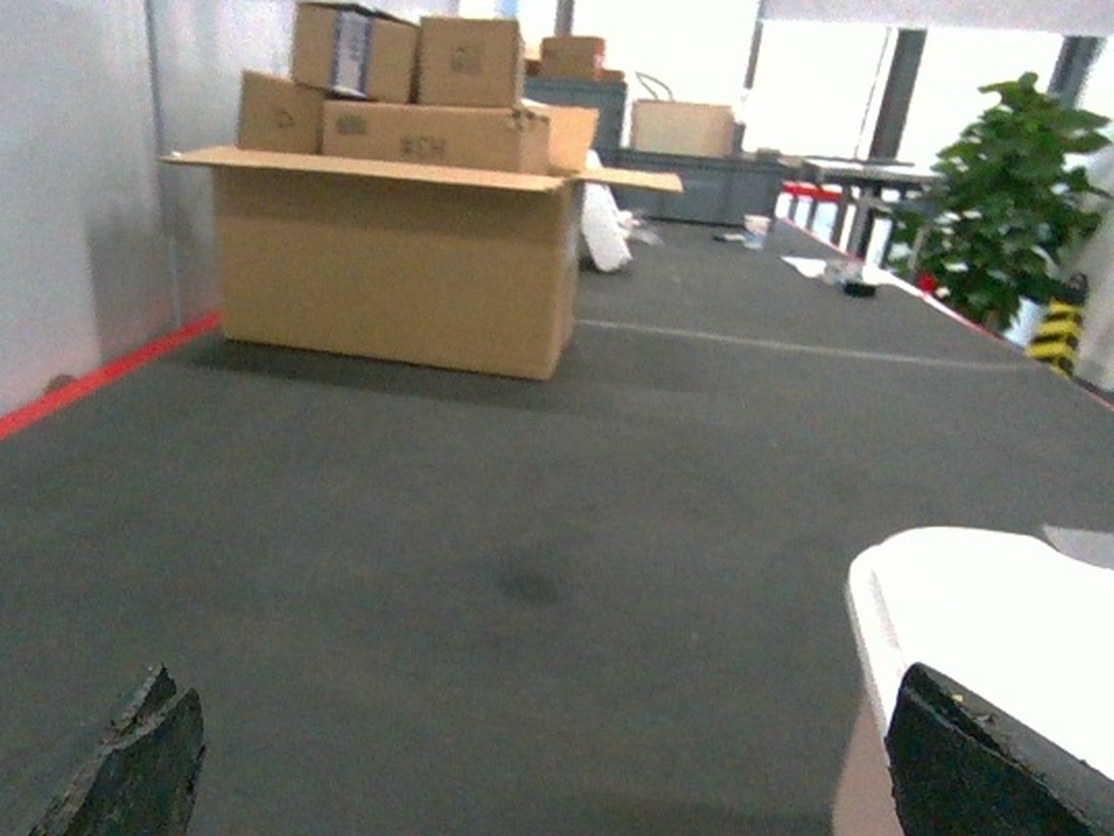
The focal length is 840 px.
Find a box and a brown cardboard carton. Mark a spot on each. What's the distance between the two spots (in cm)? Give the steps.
Box: at (355, 48), depth ≈ 105.8 cm
Brown cardboard carton: at (276, 108), depth ≈ 107.5 cm
Difference across the image ≈ 12.4 cm
Depth difference = 107.5 - 105.8 = 1.7 cm
Total distance = √(difference across the image² + depth difference²) = √(12.4² + 1.7²) = 12.5 cm
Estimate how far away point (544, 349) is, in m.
1.081
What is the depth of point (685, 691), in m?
0.529
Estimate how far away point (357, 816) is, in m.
0.421
